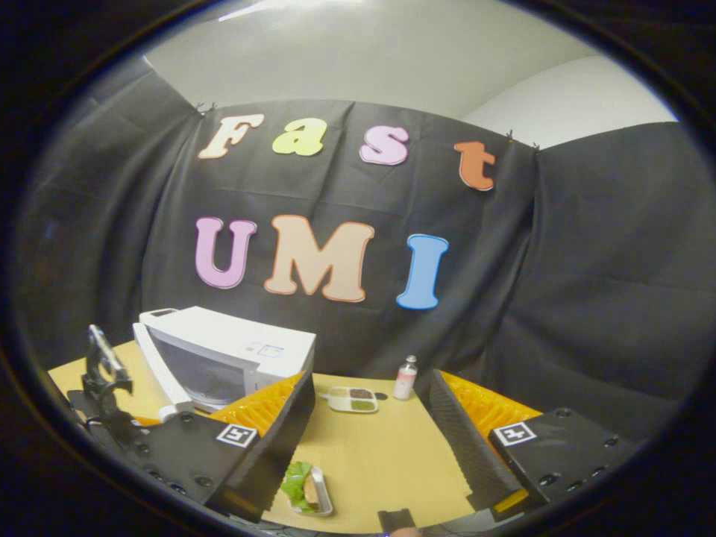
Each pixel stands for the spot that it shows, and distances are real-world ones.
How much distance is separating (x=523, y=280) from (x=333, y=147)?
99.0 centimetres

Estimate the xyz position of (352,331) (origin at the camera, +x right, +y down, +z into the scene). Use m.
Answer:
(-0.023, 0.267, 0.865)

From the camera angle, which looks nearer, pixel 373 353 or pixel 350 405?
pixel 350 405

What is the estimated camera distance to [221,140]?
81.4cm

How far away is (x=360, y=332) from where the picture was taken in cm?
86.6

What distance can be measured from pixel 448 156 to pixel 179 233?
118.9 centimetres

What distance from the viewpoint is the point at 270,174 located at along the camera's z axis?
0.849 meters

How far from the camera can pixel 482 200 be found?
858mm

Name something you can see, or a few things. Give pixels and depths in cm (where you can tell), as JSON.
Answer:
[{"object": "bottle", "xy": [406, 377], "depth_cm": 73.4}, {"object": "sandwich", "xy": [303, 489]}, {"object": "small dish", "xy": [351, 400], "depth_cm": 69.1}]

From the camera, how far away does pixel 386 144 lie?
0.866 metres

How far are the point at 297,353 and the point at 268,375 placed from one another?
0.134 metres

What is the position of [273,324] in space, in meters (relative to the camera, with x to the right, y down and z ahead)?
(-0.328, 0.239, 0.858)

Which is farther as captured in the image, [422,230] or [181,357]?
[422,230]

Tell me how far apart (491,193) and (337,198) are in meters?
0.639

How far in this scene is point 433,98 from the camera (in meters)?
1.587

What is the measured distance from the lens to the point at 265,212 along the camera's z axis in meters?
0.849

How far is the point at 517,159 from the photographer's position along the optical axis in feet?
2.650

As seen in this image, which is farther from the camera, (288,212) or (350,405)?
(288,212)
